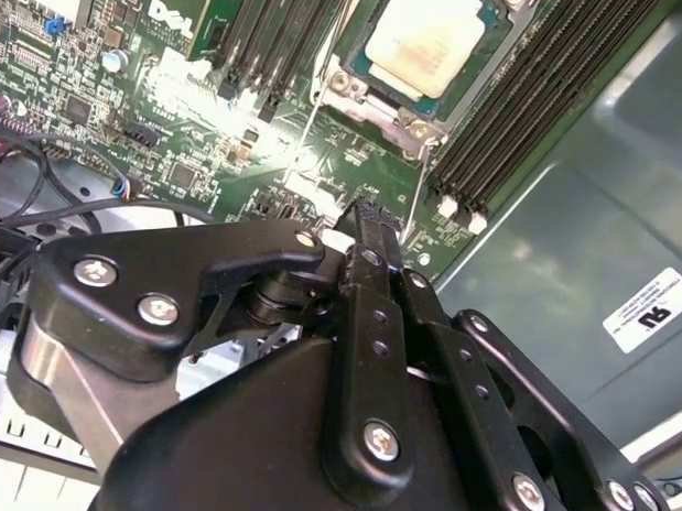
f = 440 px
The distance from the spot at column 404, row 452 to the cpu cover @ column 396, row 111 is 18.1 centimetres.
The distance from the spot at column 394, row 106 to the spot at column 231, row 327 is 15.1 centimetres.
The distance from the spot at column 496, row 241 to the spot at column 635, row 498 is 17.3 centimetres.
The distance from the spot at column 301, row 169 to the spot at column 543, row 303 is 13.7 centimetres.
